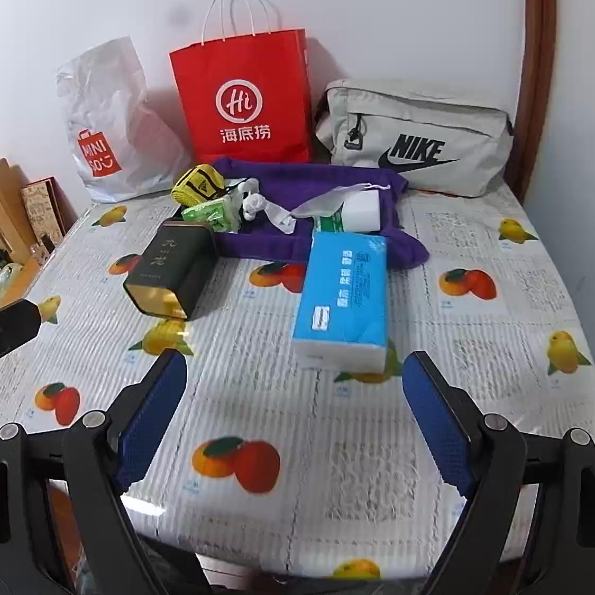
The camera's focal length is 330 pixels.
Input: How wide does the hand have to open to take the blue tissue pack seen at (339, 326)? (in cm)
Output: 8.4 cm.
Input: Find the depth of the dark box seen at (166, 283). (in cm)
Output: 34.7 cm.
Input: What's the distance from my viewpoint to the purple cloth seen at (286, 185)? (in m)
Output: 0.578 m.
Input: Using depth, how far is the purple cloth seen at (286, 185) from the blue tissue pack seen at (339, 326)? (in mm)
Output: 353 mm.
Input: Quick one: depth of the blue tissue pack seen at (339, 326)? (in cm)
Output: 29.4 cm.
